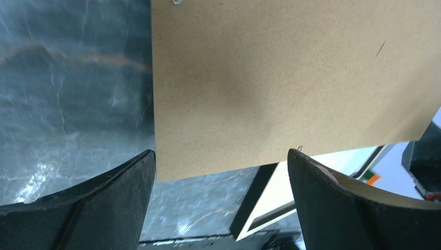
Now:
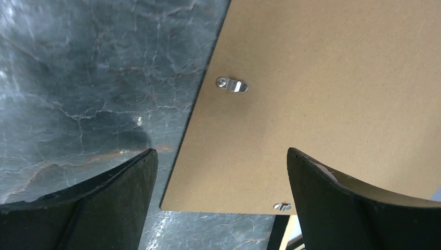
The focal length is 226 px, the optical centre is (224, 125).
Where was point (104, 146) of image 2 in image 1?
[108, 45]
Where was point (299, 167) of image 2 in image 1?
on the gripper
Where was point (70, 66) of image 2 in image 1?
out of view
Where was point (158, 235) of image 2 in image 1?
hidden
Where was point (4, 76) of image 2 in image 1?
out of view
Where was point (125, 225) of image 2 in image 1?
on the gripper
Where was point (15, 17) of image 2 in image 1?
out of view
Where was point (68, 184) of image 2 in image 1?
[53, 82]
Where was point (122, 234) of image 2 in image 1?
on the gripper
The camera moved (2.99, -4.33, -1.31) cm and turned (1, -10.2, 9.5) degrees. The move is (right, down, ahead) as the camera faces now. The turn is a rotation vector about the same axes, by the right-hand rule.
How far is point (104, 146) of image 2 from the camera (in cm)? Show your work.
Match in image 1: (108, 45)
Lens distortion: small
With the camera's turn undone = (108, 45) rotated by (-1, 10.2, -9.5) degrees = (145, 71)
Disparity in y = 71 − 146 = -75 px
Pixels from centre = 71 − 125 = -54 px
Depth = (focal length × move down − pixels from centre × move ahead) / disparity = (226 × (-4.33) − (-54) × (-1.31)) / (-75) = (-978.58 − 70.74) / (-75) = -1049.32 / (-75) = 14.0 cm
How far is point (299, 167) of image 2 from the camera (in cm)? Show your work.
Match in image 1: it moves with the camera, so can't triangulate
Estimated depth ≈ 12.4 cm
